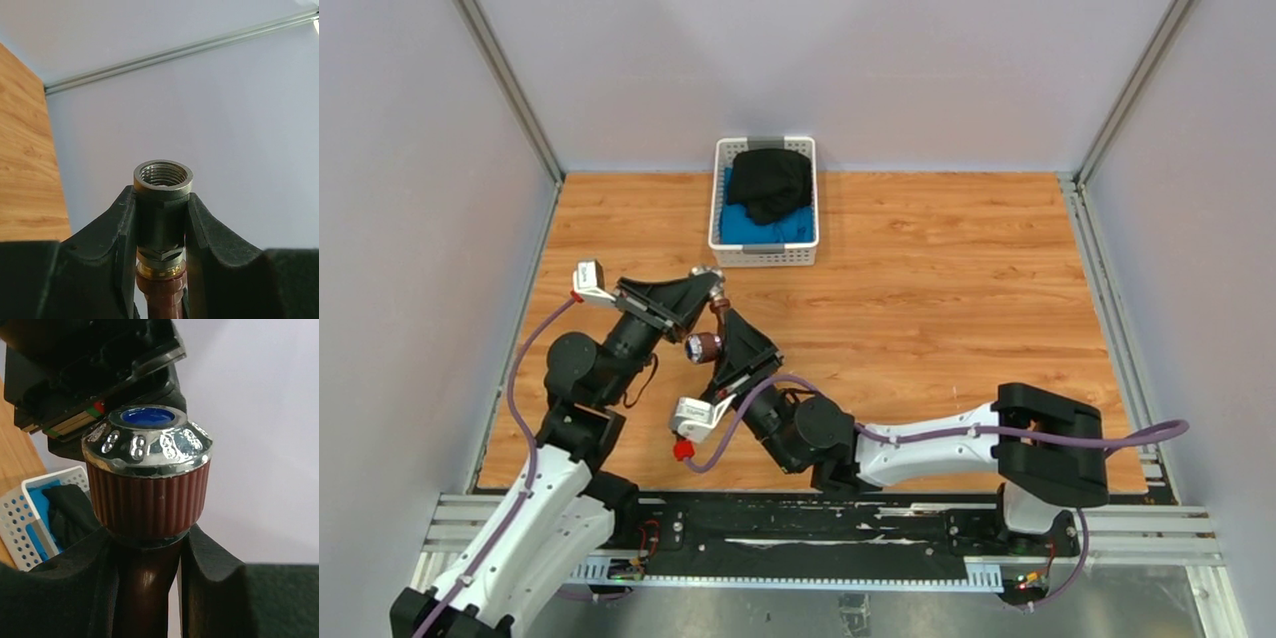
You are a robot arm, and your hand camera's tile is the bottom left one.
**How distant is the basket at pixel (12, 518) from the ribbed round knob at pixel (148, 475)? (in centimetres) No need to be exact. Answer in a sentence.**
A string stretched from the ribbed round knob at pixel (148, 475) to the basket at pixel (12, 518) would measure 46 centimetres.

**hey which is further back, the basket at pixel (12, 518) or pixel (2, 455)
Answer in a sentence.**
In terms of distance to the camera, between the basket at pixel (12, 518) and pixel (2, 455) the larger belongs to pixel (2, 455).

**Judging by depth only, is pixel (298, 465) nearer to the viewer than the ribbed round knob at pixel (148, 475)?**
no

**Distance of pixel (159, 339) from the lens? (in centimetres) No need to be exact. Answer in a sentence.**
In camera coordinates, pixel (159, 339) has a depth of 10 centimetres.

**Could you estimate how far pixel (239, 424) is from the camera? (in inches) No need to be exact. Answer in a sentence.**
The estimated depth of pixel (239, 424) from the camera is 27 inches.

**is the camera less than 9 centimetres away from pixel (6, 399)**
no

